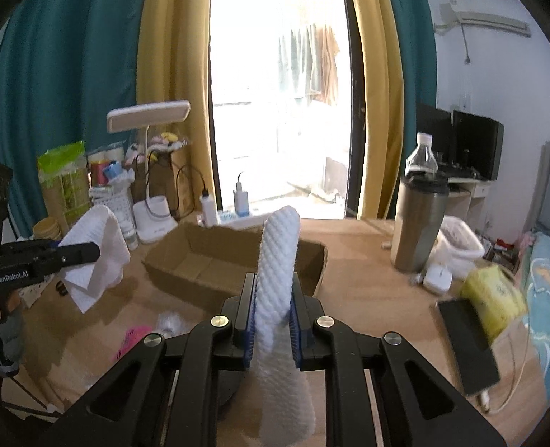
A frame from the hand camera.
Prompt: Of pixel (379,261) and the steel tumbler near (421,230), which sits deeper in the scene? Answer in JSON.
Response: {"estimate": "pixel (379,261)"}

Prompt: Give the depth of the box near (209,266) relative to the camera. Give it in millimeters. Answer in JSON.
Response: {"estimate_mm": 373}

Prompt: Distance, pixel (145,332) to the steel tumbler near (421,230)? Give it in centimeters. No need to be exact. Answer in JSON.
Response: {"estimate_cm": 41}

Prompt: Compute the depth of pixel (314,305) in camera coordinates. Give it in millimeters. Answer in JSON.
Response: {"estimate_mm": 93}

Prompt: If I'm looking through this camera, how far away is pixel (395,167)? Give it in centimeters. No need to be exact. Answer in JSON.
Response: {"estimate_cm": 91}

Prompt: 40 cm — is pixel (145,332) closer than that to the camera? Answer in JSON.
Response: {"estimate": true}

